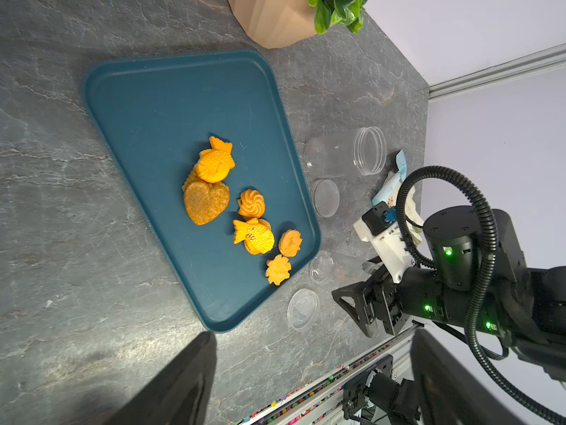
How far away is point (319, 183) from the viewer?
410 millimetres

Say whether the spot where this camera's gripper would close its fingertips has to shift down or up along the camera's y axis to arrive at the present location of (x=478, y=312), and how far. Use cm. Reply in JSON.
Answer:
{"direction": "down", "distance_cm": 3.4}

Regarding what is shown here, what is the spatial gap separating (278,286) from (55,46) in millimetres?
336

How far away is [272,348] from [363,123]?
0.44 metres

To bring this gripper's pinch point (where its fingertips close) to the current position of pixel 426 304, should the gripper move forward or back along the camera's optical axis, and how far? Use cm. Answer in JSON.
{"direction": "forward", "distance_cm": 14.2}

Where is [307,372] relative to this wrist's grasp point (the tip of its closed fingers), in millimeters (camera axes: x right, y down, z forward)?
(36, 218, 333)

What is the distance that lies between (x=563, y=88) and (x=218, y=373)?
91.3 cm

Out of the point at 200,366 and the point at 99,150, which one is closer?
the point at 200,366

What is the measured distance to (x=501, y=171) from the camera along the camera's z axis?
590mm

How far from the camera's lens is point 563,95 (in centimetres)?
49.9

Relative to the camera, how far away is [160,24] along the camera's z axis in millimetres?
267

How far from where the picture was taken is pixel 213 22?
300 mm

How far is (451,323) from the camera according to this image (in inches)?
8.69

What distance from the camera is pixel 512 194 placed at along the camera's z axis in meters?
0.57

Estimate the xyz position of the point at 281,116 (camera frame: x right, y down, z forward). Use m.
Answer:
(-0.001, -0.135, 0.357)

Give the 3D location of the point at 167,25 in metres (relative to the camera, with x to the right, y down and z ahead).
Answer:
(-0.124, -0.190, 0.271)

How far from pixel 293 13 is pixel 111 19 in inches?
6.94

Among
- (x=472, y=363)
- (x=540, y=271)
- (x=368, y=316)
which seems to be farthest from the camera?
(x=472, y=363)

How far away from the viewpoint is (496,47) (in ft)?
1.72

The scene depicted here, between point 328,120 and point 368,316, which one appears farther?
point 328,120

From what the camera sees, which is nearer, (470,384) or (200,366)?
(470,384)

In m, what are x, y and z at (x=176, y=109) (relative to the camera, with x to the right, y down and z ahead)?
(-0.117, -0.107, 0.279)

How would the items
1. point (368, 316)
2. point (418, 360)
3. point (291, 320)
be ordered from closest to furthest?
point (418, 360) < point (368, 316) < point (291, 320)

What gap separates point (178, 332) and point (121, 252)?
109 millimetres

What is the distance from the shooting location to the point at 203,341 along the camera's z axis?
91 millimetres

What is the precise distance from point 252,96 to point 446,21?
0.49 metres

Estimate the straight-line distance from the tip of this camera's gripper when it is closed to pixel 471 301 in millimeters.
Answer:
187
